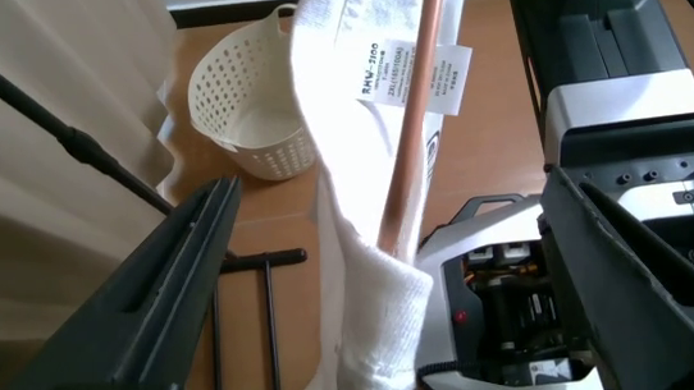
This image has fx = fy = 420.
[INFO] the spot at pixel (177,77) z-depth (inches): 61.9
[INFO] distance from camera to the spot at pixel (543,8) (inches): 17.9
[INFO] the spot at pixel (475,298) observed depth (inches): 38.6
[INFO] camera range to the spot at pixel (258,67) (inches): 52.5
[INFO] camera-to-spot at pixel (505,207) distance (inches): 41.8
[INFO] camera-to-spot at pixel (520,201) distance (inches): 41.8
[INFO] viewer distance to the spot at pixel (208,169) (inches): 56.3
